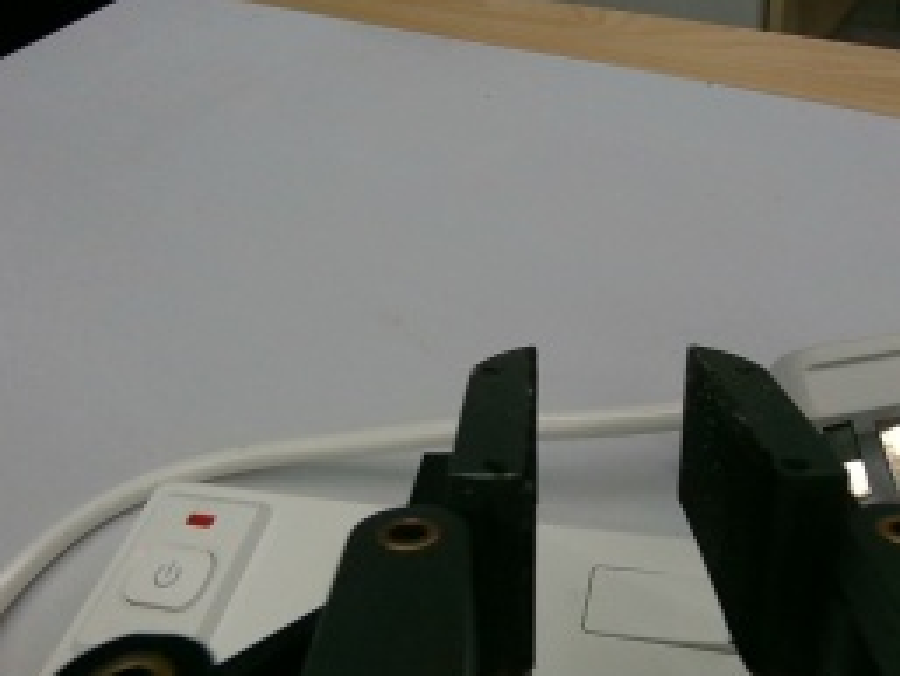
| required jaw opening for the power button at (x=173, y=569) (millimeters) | 12 |
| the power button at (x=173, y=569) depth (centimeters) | 16 |
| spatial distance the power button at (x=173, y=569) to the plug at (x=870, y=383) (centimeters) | 15 |
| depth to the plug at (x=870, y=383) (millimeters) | 163 |
